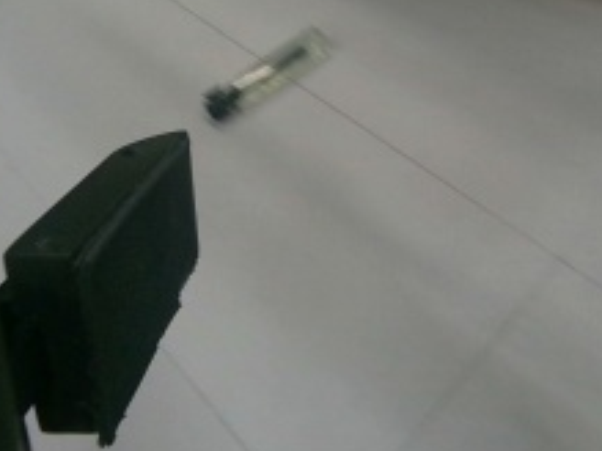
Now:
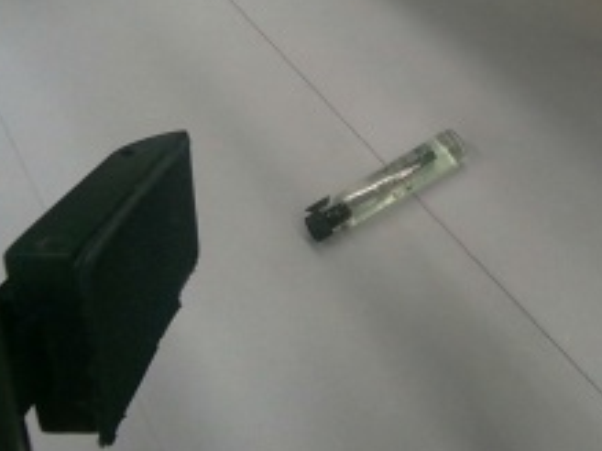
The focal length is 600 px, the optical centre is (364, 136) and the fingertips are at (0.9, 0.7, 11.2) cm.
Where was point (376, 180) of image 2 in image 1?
[257, 69]
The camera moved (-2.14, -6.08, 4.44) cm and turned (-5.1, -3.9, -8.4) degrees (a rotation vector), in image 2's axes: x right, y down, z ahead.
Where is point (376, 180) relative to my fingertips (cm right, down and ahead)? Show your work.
Same point in image 1: (257, 69)
Lens distortion: small
With the camera's turn undone = (257, 69) rotated by (5.1, 3.9, 8.4) degrees = (312, 3)
Disparity in y = 3 − 180 = -177 px
Pixels from centre = 3 − 136 = -133 px
Depth = (focal length × move down − pixels from centre × move ahead) / disparity = (600 × (-6.08) − (-133) × 4.44) / (-177) = (-3648 − (-590.52)) / (-177) = -3057.48 / (-177) = 17.3 cm
Right of the camera = (x − centre x) × depth / focal length = (376 − 364) × 17.3 / 600 = 0.3 cm
Down from the camera = (y − centre y) × depth / focal length = (180 − 136) × 17.3 / 600 = 1.3 cm
From the fingertips = (right, down, depth) − fingertips = (0.3, 1.3, 17.3) − (0.9, 0.7, 11.2) = (-0.6, 0.6, 6.1) cm
If I closed now, would that point be between the fingertips? no
